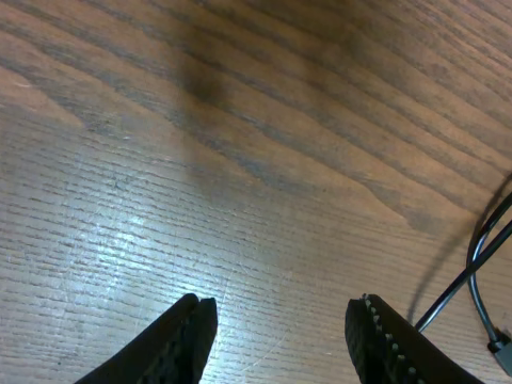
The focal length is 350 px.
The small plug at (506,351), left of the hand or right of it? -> Pretty sure it's right.
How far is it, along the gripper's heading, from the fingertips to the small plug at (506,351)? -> 0.086 m from the fingertips.
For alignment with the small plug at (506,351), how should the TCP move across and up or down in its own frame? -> The gripper should go 0.148 m to the right and 0.120 m down.
